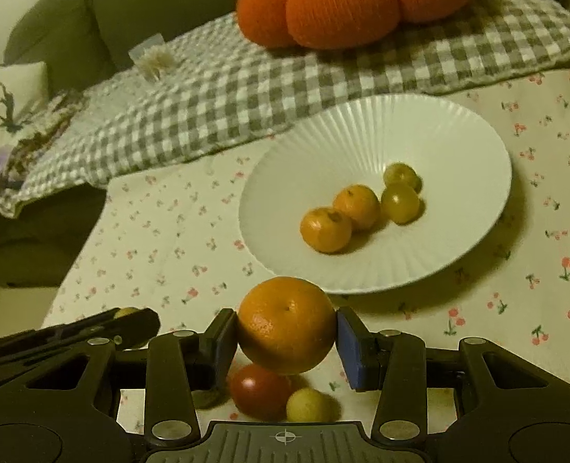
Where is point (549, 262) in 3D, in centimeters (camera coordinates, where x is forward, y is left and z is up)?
(21.1, -17.3, -2.1)

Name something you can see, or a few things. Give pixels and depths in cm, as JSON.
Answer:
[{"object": "large orange", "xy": [286, 324], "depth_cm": 12.3}, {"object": "white plate", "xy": [338, 134], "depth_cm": 34.9}]

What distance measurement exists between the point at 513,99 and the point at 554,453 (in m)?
0.360

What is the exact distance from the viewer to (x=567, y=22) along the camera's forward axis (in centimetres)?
31.1

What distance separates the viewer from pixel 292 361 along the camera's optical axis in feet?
0.402

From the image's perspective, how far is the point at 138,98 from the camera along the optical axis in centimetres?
59.5

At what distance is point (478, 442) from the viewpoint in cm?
5.1

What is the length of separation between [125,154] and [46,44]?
0.898 metres

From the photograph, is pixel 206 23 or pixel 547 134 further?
pixel 206 23

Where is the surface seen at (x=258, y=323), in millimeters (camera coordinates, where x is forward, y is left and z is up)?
(125, 9, -30)

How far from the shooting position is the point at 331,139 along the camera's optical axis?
34.9 cm

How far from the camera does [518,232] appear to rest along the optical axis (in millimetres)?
237

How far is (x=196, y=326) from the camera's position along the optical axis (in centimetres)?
31.1

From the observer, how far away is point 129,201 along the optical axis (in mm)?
513

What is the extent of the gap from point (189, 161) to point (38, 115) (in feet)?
2.993

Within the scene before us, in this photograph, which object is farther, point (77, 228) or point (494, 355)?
point (77, 228)

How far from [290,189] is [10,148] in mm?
1091

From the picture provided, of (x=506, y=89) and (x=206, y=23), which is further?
(x=206, y=23)
